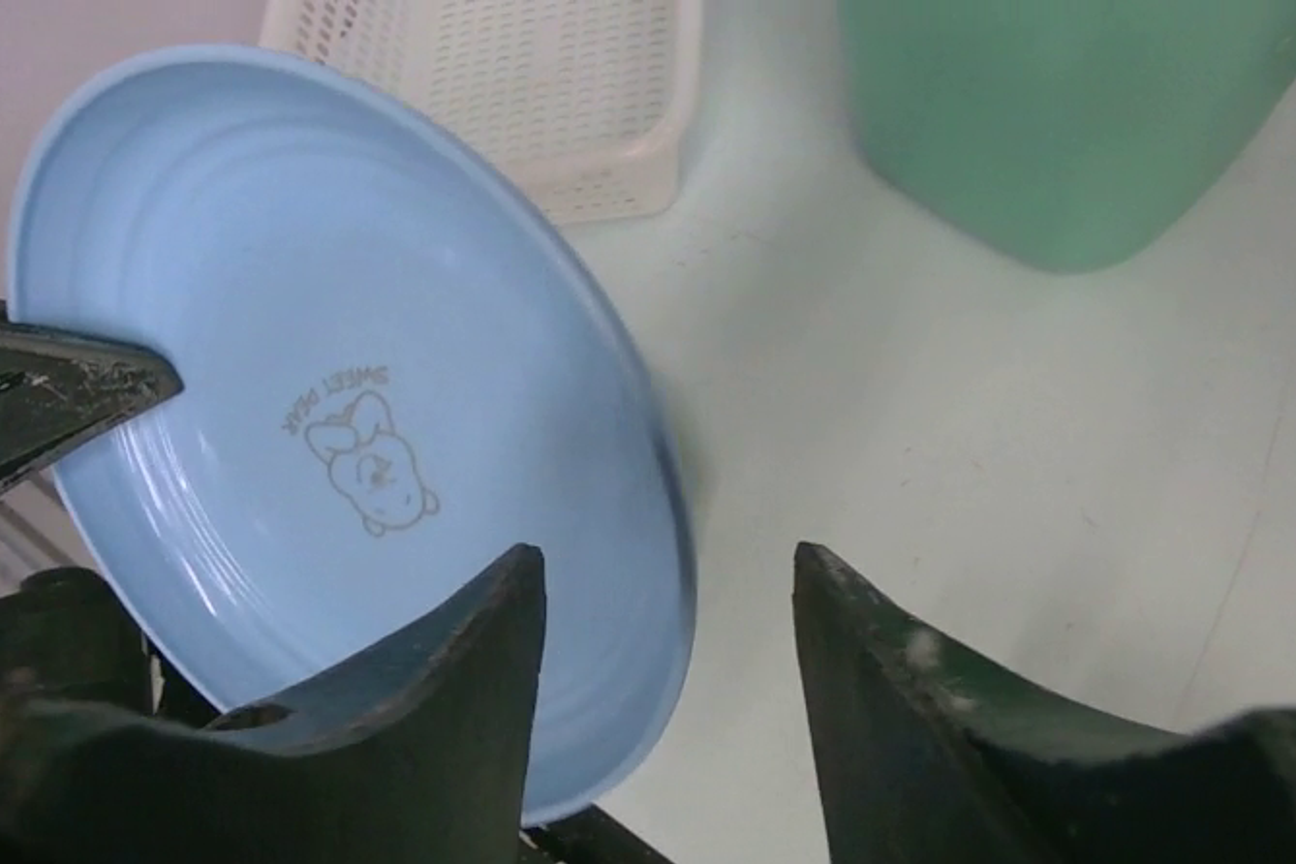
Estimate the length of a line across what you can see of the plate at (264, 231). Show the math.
Actual span ≈ 19.0 cm
Opposite edges: (91, 83), (615, 782)
Span in the image = √((615 − 91)² + (782 − 83)²) = 874 px
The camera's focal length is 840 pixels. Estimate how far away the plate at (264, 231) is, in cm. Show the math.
Distance = focal length × actual span / span in the image = 840 × 19.0 / 874 = 18.3 cm
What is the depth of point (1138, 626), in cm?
37.8
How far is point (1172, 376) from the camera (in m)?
0.404
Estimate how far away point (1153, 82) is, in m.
0.284
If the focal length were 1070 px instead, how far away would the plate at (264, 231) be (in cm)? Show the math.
Distance = focal length × actual span / span in the image = 1070 × 19.0 / 874 = 23.3 cm
